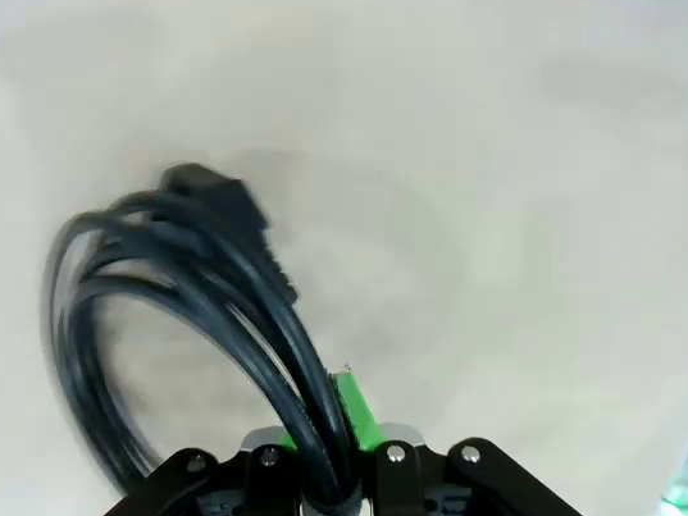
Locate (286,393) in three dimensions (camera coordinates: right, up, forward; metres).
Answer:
(-0.014, -0.033, 0.110)

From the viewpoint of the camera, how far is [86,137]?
16.1 cm

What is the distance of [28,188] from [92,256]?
0.144ft

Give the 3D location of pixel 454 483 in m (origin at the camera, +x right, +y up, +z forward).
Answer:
(0.026, -0.053, 0.099)

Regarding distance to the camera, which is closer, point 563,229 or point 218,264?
point 218,264

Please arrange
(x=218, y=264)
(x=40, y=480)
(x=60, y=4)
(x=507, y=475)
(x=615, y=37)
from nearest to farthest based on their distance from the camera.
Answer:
1. (x=507, y=475)
2. (x=218, y=264)
3. (x=60, y=4)
4. (x=615, y=37)
5. (x=40, y=480)

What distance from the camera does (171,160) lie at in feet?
0.551

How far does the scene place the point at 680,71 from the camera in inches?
7.06

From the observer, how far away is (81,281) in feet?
0.543

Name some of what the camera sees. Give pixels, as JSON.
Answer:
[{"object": "chunky moulded plug", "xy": [212, 199]}]

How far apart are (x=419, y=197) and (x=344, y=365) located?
0.262ft

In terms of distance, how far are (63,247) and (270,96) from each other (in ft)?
0.347

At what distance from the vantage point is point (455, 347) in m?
0.206

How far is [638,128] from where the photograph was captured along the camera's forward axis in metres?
0.186

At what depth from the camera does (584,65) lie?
0.573ft

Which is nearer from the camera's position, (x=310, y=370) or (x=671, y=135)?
(x=310, y=370)

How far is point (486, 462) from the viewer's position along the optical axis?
101mm

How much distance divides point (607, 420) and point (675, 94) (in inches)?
7.36
